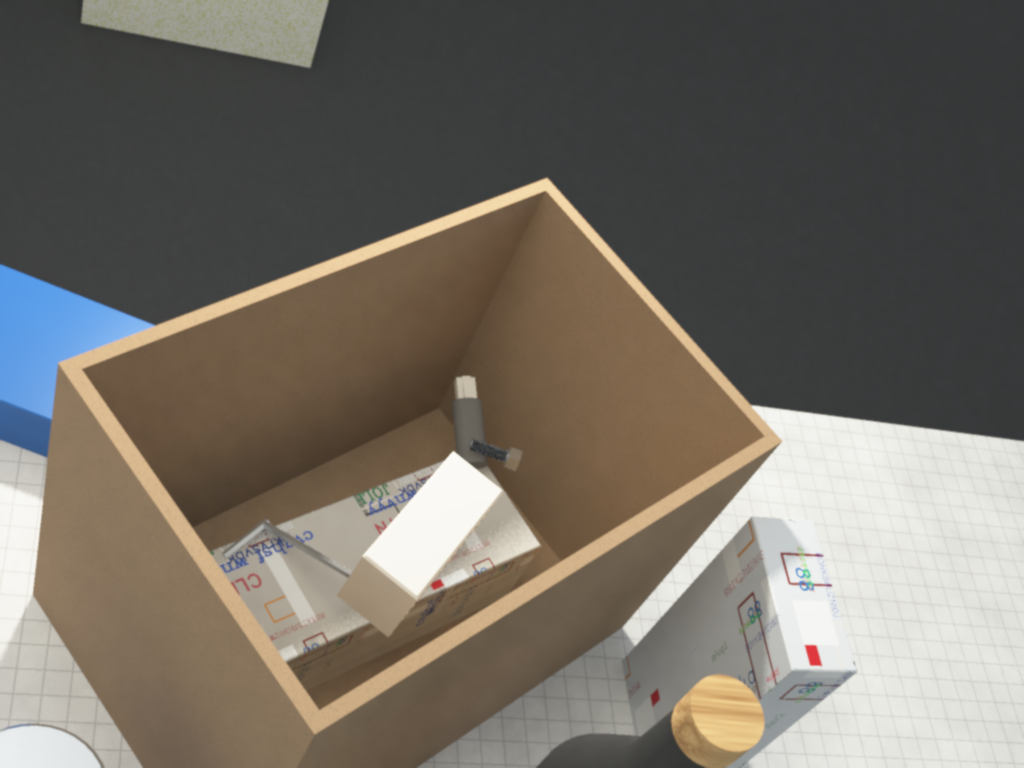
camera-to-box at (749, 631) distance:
27.9 inches
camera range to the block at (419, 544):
25.9 inches
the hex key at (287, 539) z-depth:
28.6 inches
